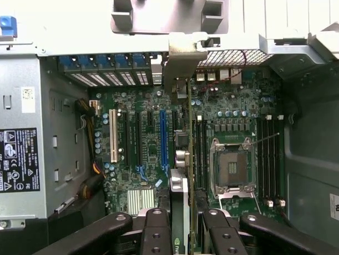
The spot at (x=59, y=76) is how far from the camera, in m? ~0.260 m
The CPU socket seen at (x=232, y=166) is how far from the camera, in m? ~0.369 m
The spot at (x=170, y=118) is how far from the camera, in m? ~0.365 m
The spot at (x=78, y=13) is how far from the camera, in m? ~0.380 m
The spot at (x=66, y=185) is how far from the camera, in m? ~0.267 m
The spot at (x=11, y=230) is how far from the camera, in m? ~0.216 m
